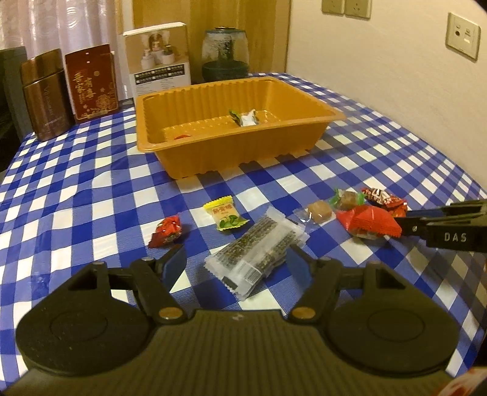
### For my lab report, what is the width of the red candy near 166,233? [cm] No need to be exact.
About 3 cm.

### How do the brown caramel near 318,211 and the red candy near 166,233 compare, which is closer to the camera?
The red candy.

